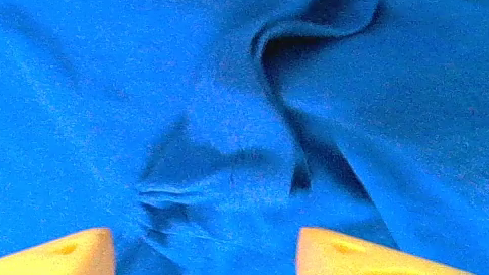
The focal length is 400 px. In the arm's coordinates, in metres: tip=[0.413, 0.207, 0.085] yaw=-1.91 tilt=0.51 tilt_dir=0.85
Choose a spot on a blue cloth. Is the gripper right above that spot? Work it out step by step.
Blue cloth: at (208, 53)
Going straight down, the gripper lands at: (279, 155)
Gap right in the image ≈ -0.032 m
Gap up in the image ≈ 0.034 m
Image right, in the arm's axes = (cos(yaw), sin(yaw)) = (cos(-1.91), sin(-1.91)) = (-0.333, -0.943)
Image up, in the arm's axes = (-sin(yaw), cos(yaw)) = (0.943, -0.333)
Move = gap right × image right + gap up × image up = -0.032 × (-0.333, -0.943) + 0.034 × (0.943, -0.333) = (0.043, 0.019) m
New position = tip + move = (0.413, 0.207) + (0.043, 0.019) = (0.456, 0.226) m
Length of the move = √(0.043² + 0.019²) = 0.047 m
Lined up (within 0.02 m)? 0.047 ≥ 0.02, so no
